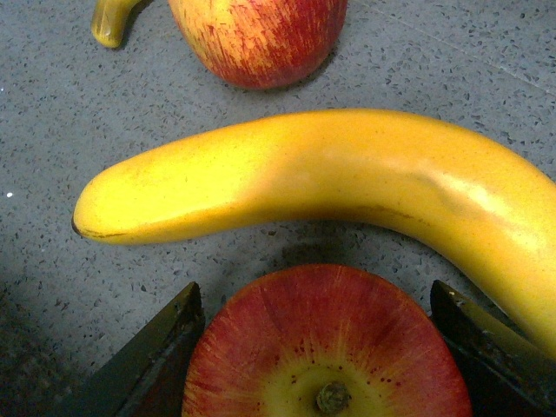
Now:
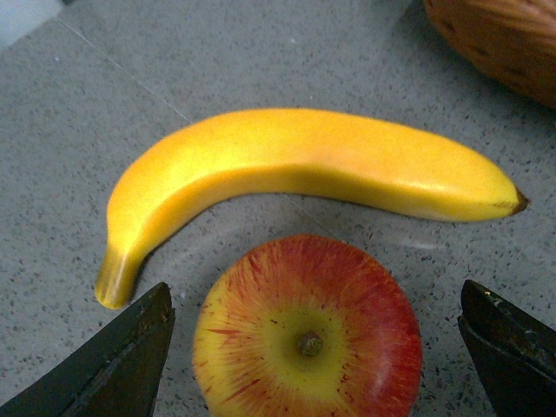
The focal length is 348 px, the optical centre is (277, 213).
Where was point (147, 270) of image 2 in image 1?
[136, 22]
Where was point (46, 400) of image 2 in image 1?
on the gripper
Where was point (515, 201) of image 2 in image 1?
out of view
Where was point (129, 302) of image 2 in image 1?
[123, 46]
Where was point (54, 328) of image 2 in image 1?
[63, 74]
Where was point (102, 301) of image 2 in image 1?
[98, 35]
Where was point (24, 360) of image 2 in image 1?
[42, 97]
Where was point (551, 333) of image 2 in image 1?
on the gripper
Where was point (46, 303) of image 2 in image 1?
[54, 58]
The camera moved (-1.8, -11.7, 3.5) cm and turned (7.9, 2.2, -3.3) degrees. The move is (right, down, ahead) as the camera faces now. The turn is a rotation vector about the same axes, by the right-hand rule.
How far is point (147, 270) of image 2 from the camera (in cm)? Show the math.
Same point in image 1: (136, 22)
Lens distortion: small
Without the rotation = (136, 22) rotated by (-7.9, -2.2, 3.3) degrees = (139, 70)
Disparity in y = 70 - 270 = -200 px
Pixels from centre = 70 - 213 = -143 px
Depth = (focal length * move down - pixels from centre * move ahead) / disparity = (348 * (-11.7) - (-143) * 3.5) / (-200) = (-4071.6 - (-500.5)) / (-200) = -3571.1 / (-200) = 17.9 cm
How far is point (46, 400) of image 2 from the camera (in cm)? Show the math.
Same point in image 1: it moves with the camera, so can't triangulate
Depth ~ 6.0 cm
